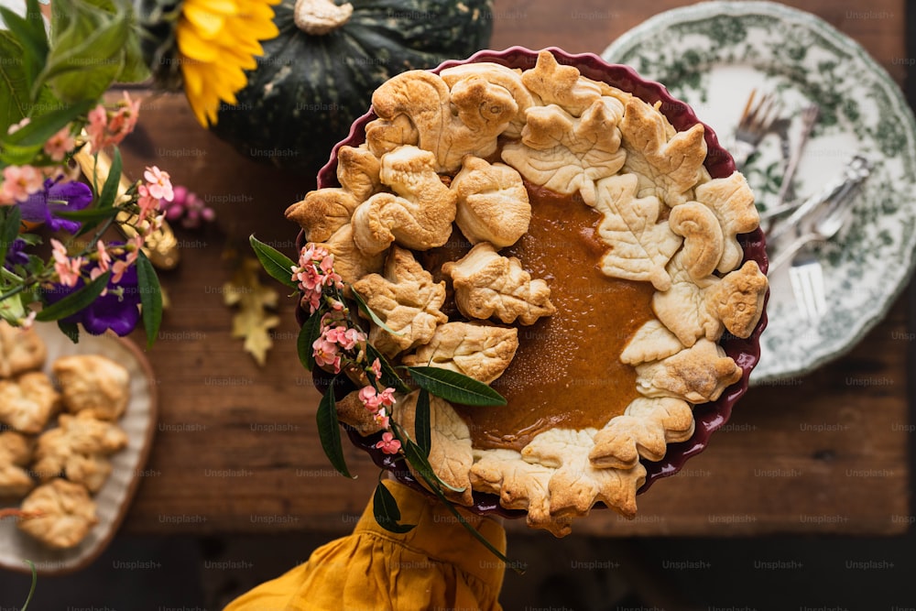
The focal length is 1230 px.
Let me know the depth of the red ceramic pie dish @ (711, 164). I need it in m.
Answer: Roughly 0.721 meters.
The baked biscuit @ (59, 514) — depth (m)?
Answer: Depth: 0.899 meters.
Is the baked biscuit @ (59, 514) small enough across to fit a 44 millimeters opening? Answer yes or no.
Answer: No
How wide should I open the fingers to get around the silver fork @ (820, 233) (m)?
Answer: 0.020 meters
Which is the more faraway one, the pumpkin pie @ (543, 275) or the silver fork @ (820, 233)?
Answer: That's the silver fork.
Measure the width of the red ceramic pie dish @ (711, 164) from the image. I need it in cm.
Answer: Something like 27.3 centimeters.
